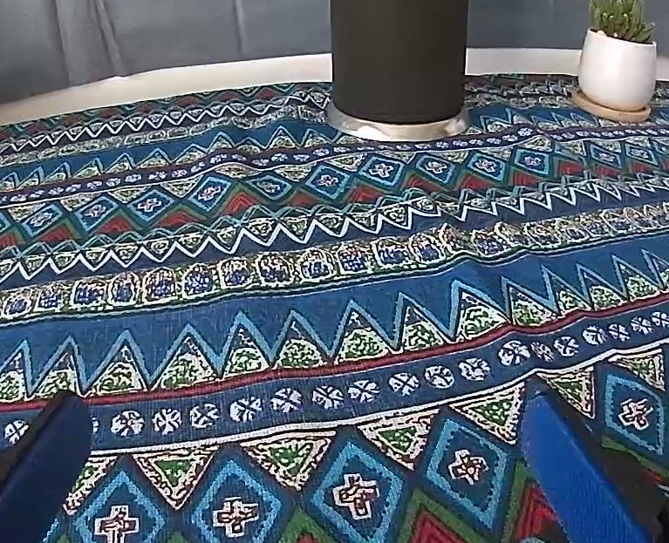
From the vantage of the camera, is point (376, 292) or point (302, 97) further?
point (302, 97)

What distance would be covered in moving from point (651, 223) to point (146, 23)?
1.752ft

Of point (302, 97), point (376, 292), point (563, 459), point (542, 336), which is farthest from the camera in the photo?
point (302, 97)

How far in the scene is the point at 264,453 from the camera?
0.555 feet

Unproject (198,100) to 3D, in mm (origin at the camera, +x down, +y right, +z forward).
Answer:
(-154, -122, 458)

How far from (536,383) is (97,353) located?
17.5cm

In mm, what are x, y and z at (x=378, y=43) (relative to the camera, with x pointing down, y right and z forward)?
(-161, 32, 356)

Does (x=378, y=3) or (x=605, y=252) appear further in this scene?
(x=378, y=3)

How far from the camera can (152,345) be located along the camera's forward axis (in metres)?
0.211

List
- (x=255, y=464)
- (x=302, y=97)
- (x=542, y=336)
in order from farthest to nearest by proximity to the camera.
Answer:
(x=302, y=97)
(x=542, y=336)
(x=255, y=464)

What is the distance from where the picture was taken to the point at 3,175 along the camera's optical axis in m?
0.356

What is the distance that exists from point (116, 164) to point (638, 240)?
1.144ft

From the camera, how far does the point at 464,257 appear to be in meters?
0.258

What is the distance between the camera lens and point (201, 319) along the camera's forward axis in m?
0.224

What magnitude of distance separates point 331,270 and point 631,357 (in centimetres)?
14.2

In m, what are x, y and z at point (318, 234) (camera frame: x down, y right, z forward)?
(-0.019, -0.008, 0.278)

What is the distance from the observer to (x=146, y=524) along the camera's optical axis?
144 millimetres

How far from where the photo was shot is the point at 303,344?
0.212 meters

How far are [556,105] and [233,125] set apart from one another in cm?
30.1

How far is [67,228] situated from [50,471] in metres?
0.238

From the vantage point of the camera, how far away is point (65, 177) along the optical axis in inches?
13.77

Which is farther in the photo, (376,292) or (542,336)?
(376,292)

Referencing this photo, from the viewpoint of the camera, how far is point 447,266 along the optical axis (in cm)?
25.2
